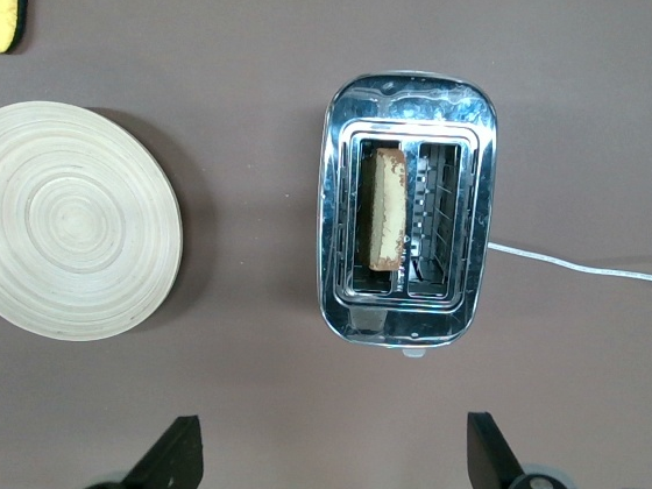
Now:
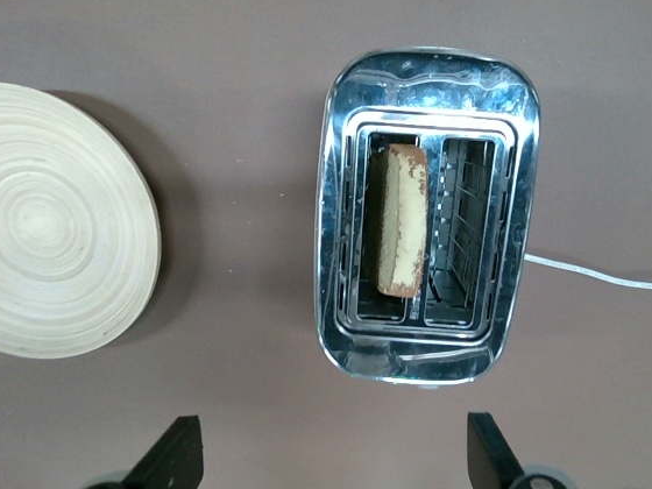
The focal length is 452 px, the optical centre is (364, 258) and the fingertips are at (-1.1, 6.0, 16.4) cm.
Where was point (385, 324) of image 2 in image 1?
[376, 296]
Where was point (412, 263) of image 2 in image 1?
[395, 240]
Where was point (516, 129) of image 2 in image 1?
[478, 135]
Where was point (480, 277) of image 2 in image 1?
[452, 256]
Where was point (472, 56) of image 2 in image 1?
[441, 77]
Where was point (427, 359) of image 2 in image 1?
[411, 324]
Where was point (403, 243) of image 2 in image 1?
[387, 225]
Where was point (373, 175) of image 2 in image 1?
[365, 175]
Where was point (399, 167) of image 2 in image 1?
[384, 165]
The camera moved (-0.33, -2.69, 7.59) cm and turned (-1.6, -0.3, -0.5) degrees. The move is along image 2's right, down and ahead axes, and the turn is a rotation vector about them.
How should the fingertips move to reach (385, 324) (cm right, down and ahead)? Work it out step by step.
Same point in image 1: (376, 296)
Lens distortion: small
With the camera's turn undone = (376, 296) rotated by (1.6, 0.3, 0.5) degrees = (378, 283)
Disparity in y = 283 - 324 = -41 px
Pixels from centre = 283 - 258 = 25 px
Depth = (focal length × move down - pixels from centre × move ahead) / disparity = (452 × (-2.69) - 25 × 7.59) / (-41) = (-1215.88 - 189.75) / (-41) = -1405.63 / (-41) = 34.3 cm
Right of the camera = (x - centre x) × depth / focal length = (385 - 364) × 34.3 / 452 = 1.6 cm
Down from the camera = (y - centre y) × depth / focal length = (324 - 258) × 34.3 / 452 = 5.0 cm
From the fingertips = (right, down, depth) - fingertips = (1.6, 5.0, 34.3) - (-1.1, 6.0, 16.4) = (2.7, -1.0, 17.9) cm
If I closed now, would that point be between the fingertips? no
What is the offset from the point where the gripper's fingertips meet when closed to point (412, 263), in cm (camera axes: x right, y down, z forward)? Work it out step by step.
Same point in image 1: (395, 240)
Lens distortion: small
With the camera's turn undone = (395, 240) rotated by (1.6, 0.3, 0.5) degrees = (398, 228)
Disparity in y = 228 - 263 = -35 px
Pixels from centre = 228 - 258 = -30 px
Depth = (focal length × move down - pixels from centre × move ahead) / disparity = (452 × (-2.69) - (-30) × 7.59) / (-35) = (-1215.88 - (-227.7)) / (-35) = -988.18 / (-35) = 28.2 cm
Right of the camera = (x - centre x) × depth / focal length = (412 - 364) × 28.2 / 452 = 3.0 cm
Down from the camera = (y - centre y) × depth / focal length = (263 - 258) × 28.2 / 452 = 0.3 cm
From the fingertips = (right, down, depth) - fingertips = (3.0, 0.3, 28.2) - (-1.1, 6.0, 16.4) = (4.1, -5.7, 11.8) cm
If I closed now, would that point be between the fingertips? no
